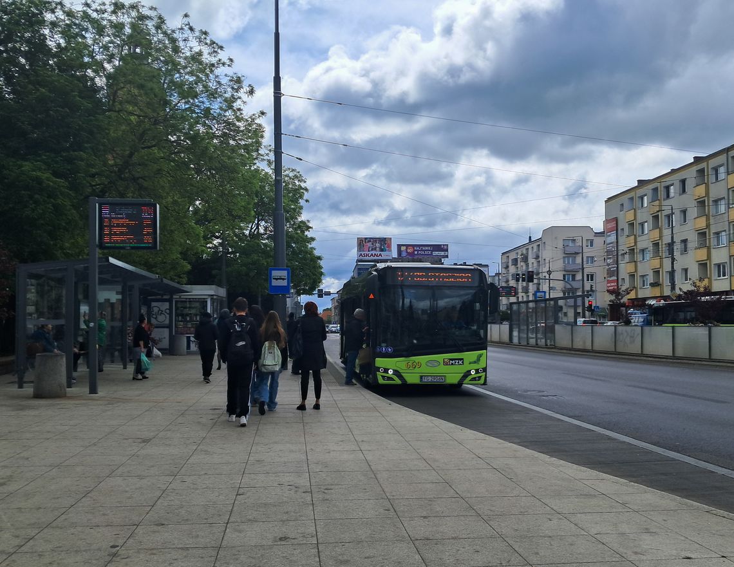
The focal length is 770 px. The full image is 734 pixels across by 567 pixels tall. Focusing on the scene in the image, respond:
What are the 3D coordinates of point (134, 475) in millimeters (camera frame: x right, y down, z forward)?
(-2161, 1786, 7180)

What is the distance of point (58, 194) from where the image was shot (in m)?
20.2

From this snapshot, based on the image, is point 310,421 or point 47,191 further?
point 47,191

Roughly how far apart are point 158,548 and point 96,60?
73.3 feet

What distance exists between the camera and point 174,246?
2875 centimetres

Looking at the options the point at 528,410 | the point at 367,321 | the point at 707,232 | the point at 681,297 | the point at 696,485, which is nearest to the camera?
the point at 696,485

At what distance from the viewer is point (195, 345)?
33531 millimetres

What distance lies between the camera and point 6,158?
2050 centimetres

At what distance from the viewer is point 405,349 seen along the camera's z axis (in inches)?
631

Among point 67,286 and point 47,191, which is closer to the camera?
point 67,286

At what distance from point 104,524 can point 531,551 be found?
2.96 meters

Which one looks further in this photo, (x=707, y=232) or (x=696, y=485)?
(x=707, y=232)

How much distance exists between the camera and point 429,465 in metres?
7.66

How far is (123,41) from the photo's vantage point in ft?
82.7

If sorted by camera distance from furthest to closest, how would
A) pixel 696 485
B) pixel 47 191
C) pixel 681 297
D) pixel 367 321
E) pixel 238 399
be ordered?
pixel 681 297 → pixel 47 191 → pixel 367 321 → pixel 238 399 → pixel 696 485

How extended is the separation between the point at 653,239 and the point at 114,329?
55.3 m

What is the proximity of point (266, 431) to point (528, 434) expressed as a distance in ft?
11.7

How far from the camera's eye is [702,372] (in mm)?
23438

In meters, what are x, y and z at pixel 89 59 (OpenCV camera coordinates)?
(-8.72, -7.05, 24.25)

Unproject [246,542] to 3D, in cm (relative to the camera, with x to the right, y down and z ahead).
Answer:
(-78, 169, 503)

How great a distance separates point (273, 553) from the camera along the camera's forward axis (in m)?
4.80

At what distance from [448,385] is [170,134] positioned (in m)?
13.5

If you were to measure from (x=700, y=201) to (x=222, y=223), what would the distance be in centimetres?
4491
